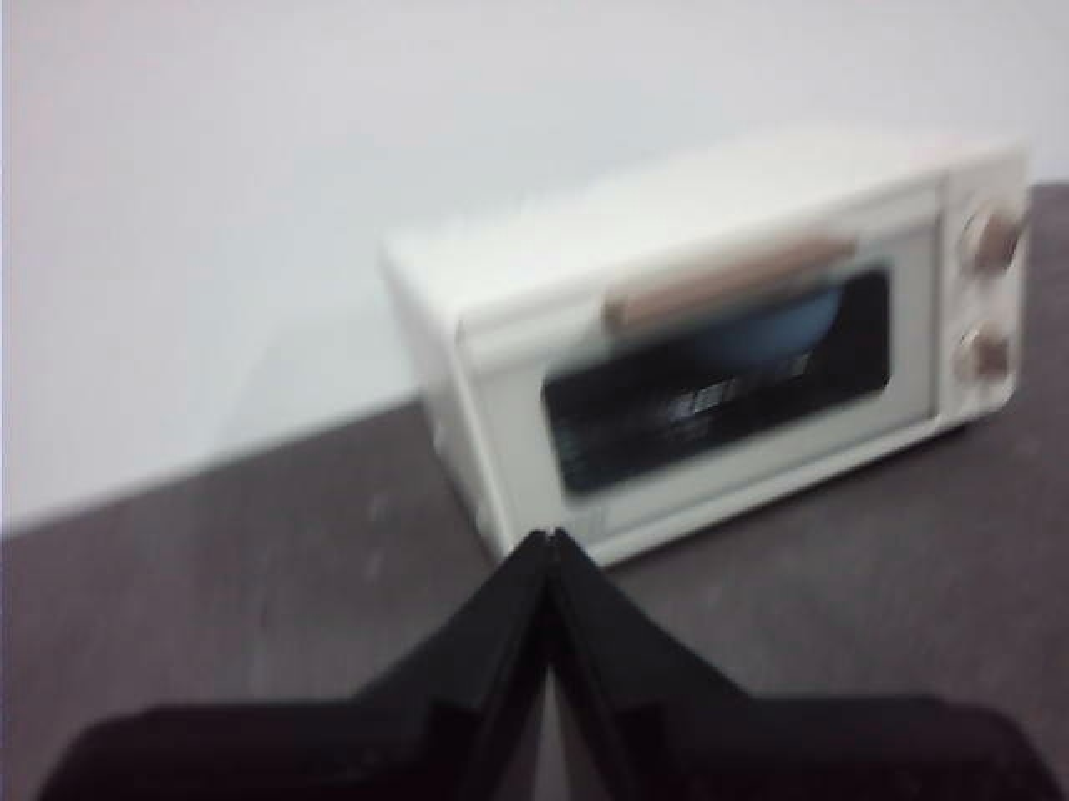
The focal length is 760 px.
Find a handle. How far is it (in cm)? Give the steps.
Location: (628, 309)
Edges: (603, 317), (855, 246)
Size in pixels = sqrt((855 - 603)^2 + (317 - 246)^2) = 262 px
True size: about 13.6 cm
Distance from the camera = focal length * true size / size in pixels = 760 * 13.6 / 262 = 39.5 cm
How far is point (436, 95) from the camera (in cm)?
66.5
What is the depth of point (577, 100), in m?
0.707
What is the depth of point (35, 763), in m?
0.429
